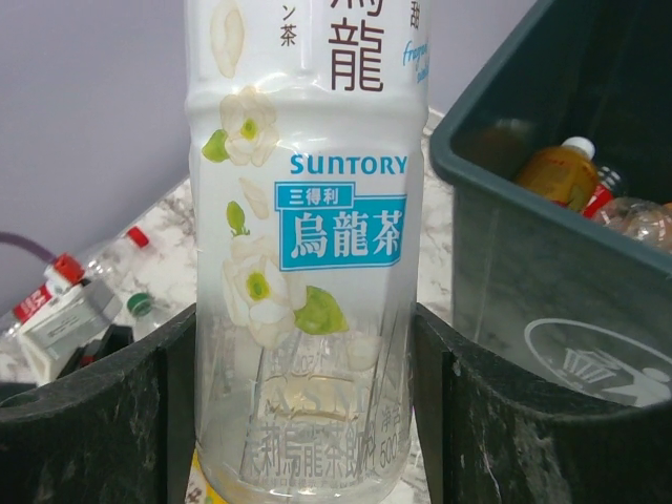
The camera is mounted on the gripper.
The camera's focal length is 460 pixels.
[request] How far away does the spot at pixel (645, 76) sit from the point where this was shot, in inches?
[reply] approx. 15.7 in
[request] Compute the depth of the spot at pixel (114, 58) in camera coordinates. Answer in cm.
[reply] approx. 59.7 cm
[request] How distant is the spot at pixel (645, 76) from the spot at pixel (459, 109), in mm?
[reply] approx. 248 mm
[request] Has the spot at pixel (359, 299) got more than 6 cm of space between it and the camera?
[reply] yes
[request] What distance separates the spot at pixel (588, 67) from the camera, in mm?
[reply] approx. 415 mm
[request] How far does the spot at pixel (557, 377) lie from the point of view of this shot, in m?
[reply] approx. 0.392 m
